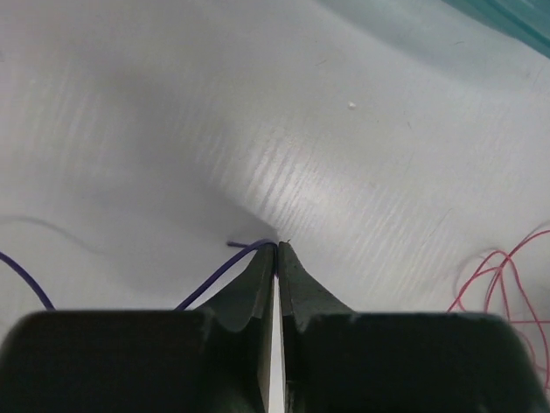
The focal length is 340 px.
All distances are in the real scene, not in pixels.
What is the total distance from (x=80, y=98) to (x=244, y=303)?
10.1 centimetres

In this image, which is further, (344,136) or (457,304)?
(457,304)

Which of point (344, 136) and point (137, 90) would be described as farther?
point (344, 136)

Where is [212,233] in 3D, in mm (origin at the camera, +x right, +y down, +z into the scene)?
(-28, 12, 149)

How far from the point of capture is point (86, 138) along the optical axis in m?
0.13

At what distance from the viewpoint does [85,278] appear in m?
0.14

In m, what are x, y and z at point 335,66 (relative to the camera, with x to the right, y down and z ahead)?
(0.025, -0.059, 0.147)

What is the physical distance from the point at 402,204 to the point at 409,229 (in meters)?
0.01

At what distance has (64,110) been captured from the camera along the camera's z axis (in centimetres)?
12.6

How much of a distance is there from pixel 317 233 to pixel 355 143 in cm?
4.5

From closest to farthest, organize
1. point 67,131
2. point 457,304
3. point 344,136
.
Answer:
point 67,131
point 344,136
point 457,304

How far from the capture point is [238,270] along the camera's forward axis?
0.16m

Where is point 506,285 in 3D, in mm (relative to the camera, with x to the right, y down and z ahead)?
(135, 46, 198)

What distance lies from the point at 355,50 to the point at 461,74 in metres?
0.06

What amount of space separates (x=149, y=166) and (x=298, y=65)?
0.07 m

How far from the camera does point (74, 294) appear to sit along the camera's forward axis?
0.14 metres

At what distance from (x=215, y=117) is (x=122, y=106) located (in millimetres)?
35

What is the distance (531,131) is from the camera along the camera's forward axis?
179mm

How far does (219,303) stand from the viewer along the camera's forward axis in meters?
0.08

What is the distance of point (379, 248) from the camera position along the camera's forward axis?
17.1 cm

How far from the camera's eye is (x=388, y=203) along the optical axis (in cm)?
16.7

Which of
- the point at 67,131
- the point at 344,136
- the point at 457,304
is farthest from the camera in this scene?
the point at 457,304

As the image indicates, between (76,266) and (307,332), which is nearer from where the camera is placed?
(307,332)
